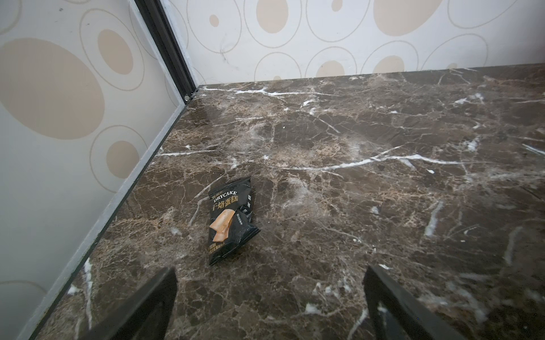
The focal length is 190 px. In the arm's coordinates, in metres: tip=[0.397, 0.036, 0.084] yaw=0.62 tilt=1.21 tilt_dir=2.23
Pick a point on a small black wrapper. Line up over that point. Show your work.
Small black wrapper: pixel (231, 230)
Where the gripper would land: (281, 305)
Gap right in the picture ≈ -0.041 m
Gap up in the picture ≈ 0.051 m
Picture right, in the arm's axes = (cos(yaw), sin(yaw)) = (cos(0.62), sin(0.62)) = (0.814, 0.581)
Picture up, in the arm's axes = (-sin(yaw), cos(yaw)) = (-0.581, 0.814)
Move = gap right · picture right + gap up · picture up = -0.041 · (0.814, 0.581) + 0.051 · (-0.581, 0.814) = (-0.063, 0.018) m
Target = tip + move = (0.397, 0.036) + (-0.063, 0.018) = (0.334, 0.054) m
Distance to move = √((-0.063)² + 0.018²) = 0.066 m
Already lined up (within 0.02 m)? 0.066 ≥ 0.02, so no
